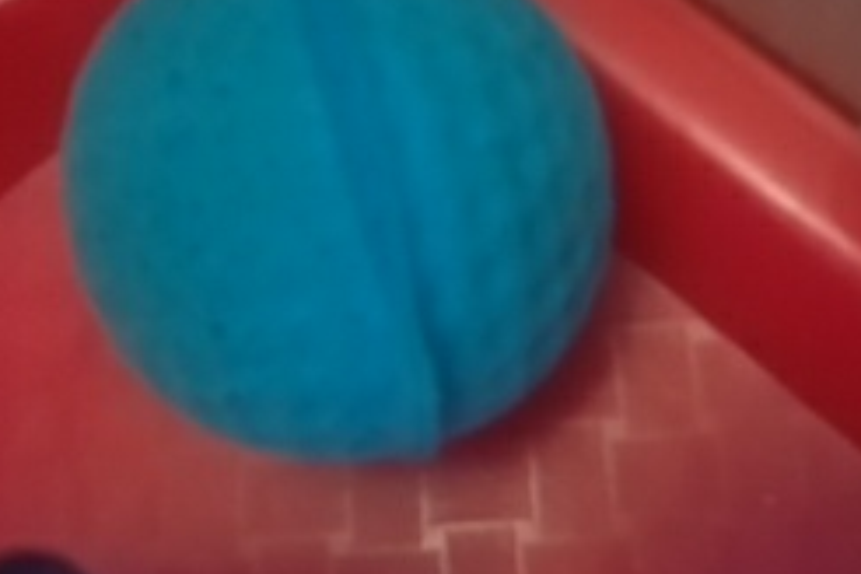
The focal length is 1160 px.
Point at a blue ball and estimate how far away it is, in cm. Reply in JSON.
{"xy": [337, 190], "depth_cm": 6.8}
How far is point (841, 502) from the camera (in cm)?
10.0
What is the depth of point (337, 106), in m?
0.069
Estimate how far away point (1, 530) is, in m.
0.101
